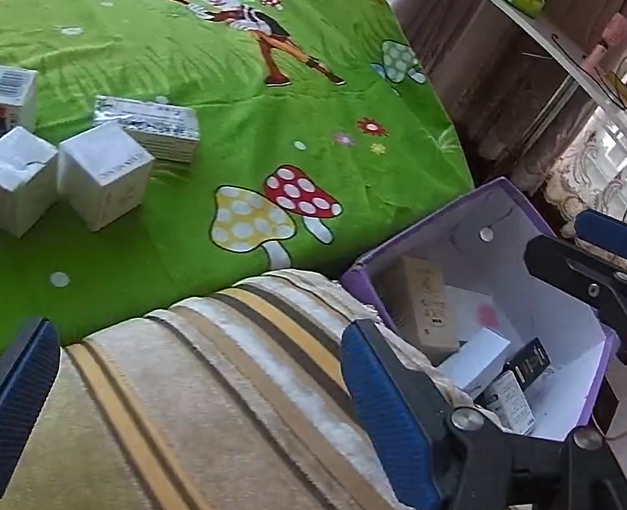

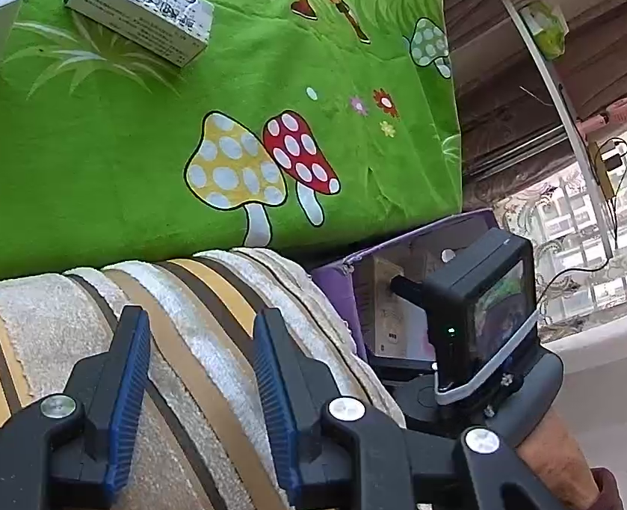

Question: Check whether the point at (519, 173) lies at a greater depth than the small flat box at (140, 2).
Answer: Yes.

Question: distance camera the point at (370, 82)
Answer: 37.8 cm.

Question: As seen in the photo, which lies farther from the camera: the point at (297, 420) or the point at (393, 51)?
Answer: The point at (393, 51).

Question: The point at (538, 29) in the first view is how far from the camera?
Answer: 93.9 cm.

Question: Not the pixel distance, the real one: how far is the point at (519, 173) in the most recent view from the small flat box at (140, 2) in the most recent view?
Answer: 172.1 cm.

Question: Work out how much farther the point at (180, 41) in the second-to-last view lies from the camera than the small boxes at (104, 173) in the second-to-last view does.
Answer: 17.5 cm.

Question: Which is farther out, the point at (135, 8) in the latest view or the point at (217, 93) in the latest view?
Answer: The point at (217, 93) in the latest view.

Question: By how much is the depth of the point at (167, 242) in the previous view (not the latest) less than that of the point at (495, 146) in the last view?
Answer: 132.3 cm.

